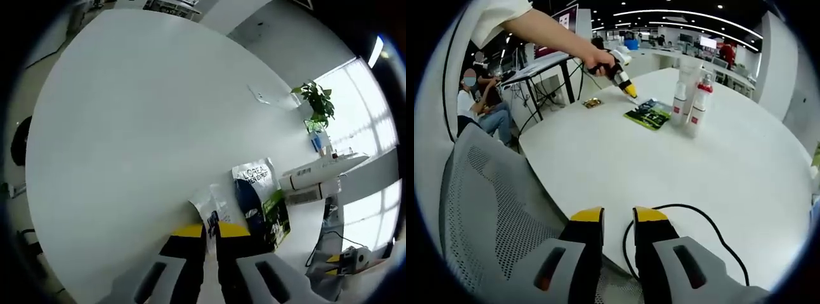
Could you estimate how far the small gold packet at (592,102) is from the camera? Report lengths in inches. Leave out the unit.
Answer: 17.7
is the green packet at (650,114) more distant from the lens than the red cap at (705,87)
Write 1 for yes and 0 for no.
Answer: 1
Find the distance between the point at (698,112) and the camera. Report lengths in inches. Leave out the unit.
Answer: 9.7
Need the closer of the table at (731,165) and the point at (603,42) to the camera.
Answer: table at (731,165)
